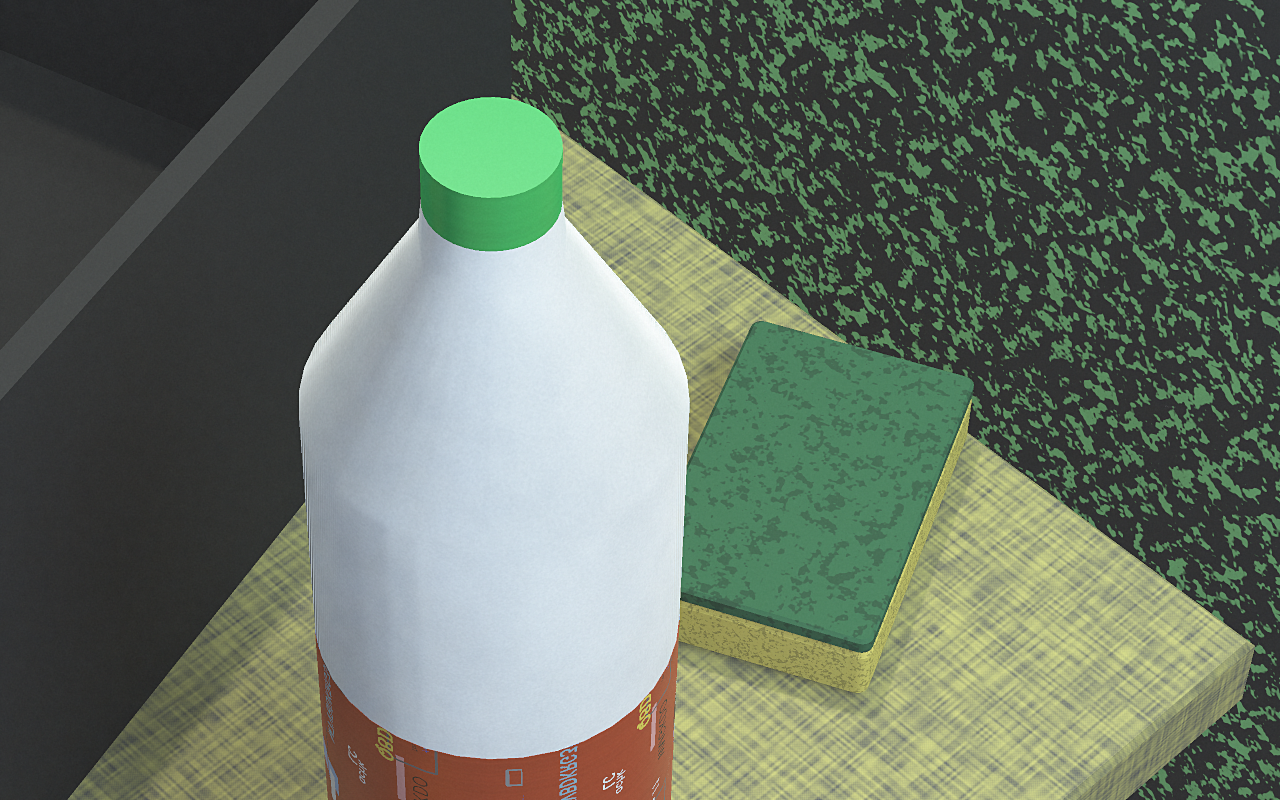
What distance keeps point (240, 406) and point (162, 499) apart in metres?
0.040

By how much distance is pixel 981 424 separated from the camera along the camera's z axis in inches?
52.34

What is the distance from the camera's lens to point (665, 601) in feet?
2.687

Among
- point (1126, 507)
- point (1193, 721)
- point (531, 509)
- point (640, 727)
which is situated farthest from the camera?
point (1126, 507)

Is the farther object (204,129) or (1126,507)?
(1126,507)

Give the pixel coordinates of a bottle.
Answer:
(495, 496)

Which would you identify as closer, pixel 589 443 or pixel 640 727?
pixel 589 443

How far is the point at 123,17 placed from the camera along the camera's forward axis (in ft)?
3.790

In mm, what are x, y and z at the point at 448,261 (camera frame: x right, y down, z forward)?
(-40, -29, 742)

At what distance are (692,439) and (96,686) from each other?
8.29 inches

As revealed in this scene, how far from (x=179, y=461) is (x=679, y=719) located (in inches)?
6.46

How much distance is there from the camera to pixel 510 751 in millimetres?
820

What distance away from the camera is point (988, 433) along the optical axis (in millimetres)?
1329

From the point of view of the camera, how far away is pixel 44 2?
1.171 metres

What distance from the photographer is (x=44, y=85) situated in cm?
119.0

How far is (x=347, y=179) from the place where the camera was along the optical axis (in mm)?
1012

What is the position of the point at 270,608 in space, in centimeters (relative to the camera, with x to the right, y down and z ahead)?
(-11.0, 6.2, 104.7)

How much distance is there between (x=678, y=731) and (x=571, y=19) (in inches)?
17.65
